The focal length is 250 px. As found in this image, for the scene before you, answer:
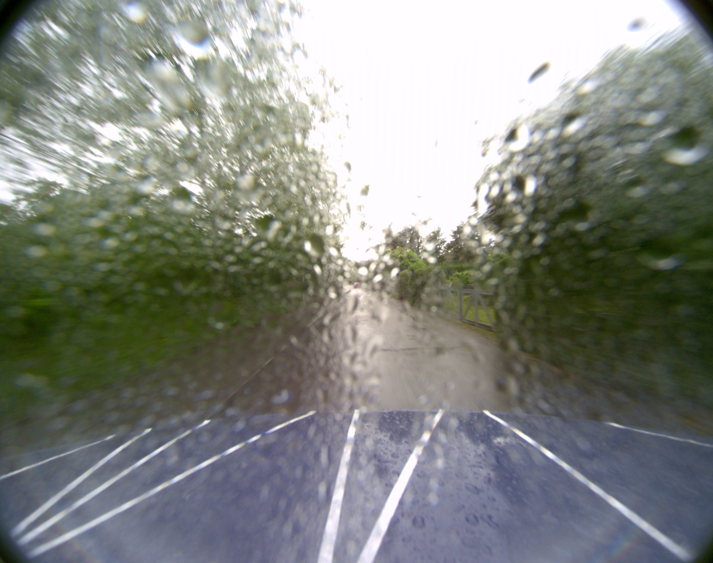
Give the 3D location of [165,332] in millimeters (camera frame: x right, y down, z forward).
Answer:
(-3883, 980, 5056)

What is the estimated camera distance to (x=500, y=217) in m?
4.20

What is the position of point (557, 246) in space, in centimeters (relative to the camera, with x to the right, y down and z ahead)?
(346, -64, 433)

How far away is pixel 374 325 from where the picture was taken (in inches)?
342

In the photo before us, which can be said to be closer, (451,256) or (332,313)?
(332,313)

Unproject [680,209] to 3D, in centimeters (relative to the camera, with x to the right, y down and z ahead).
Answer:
(297, -69, 230)

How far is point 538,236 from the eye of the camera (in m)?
4.00

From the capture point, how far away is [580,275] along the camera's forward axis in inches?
143

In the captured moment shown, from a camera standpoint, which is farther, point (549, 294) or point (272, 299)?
point (272, 299)

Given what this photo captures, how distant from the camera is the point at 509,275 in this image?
563 cm

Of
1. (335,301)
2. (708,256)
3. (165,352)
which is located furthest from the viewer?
(335,301)

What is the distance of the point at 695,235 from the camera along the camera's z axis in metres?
2.33

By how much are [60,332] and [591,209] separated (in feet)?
23.4

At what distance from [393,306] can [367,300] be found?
14.8 ft

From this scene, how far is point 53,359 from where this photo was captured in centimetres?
328

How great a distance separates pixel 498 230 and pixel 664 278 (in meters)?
2.49

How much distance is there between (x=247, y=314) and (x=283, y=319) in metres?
2.08

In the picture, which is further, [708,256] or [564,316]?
[564,316]

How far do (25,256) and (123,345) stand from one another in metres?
2.24

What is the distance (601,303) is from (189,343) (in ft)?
23.9

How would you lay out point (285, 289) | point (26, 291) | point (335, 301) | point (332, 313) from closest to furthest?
point (26, 291) < point (285, 289) < point (332, 313) < point (335, 301)

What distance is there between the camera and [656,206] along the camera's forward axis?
2.49 m

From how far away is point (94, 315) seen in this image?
419 cm
